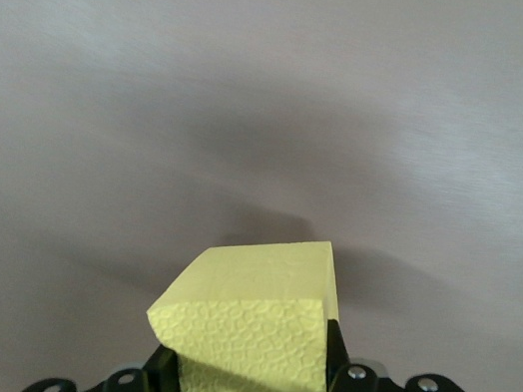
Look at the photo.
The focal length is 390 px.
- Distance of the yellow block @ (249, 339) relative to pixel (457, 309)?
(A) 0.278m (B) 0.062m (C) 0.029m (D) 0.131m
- D
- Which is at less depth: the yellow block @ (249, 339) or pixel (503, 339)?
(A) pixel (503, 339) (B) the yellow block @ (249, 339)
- B
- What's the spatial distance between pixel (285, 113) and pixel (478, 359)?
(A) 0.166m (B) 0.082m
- A
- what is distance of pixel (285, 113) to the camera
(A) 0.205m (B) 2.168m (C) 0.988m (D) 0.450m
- A
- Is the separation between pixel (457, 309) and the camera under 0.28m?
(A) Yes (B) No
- A
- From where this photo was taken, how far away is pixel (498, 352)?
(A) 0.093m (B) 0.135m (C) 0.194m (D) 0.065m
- C
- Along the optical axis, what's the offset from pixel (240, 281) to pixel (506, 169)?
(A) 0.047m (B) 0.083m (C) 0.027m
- A
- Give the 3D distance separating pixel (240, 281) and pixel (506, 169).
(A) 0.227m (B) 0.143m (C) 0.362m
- B
